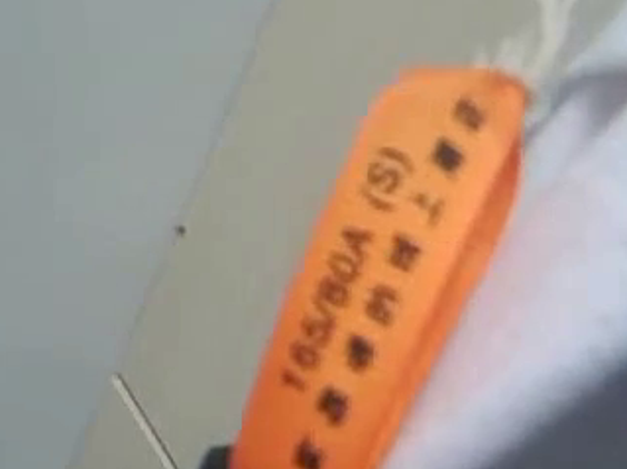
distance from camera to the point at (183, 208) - 59.3 cm.
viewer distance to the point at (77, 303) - 58.6 cm.
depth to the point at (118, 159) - 54.0 cm.
